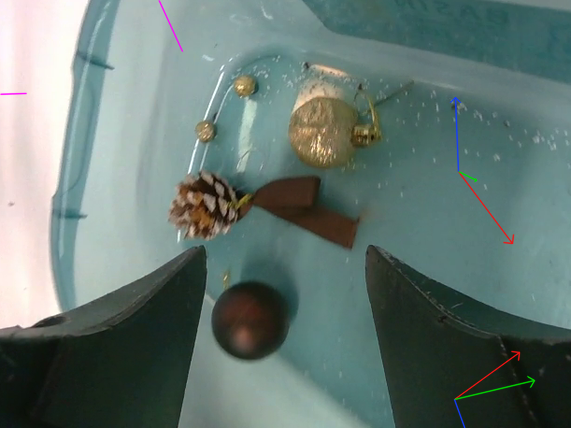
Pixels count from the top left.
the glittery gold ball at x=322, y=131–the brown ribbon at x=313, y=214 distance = 2.0 inches
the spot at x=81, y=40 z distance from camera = 8.0 inches
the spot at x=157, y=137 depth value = 11.9 inches
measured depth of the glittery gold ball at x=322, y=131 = 7.2 inches
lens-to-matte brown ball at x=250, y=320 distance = 8.0 inches
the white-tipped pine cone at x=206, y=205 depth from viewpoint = 8.9 inches
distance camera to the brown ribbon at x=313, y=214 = 8.4 inches
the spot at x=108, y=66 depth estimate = 8.3 inches
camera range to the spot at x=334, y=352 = 8.7 inches
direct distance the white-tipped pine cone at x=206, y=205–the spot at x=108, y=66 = 3.9 inches
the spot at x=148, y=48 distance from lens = 11.9 inches
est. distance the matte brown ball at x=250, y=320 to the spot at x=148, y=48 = 9.5 inches
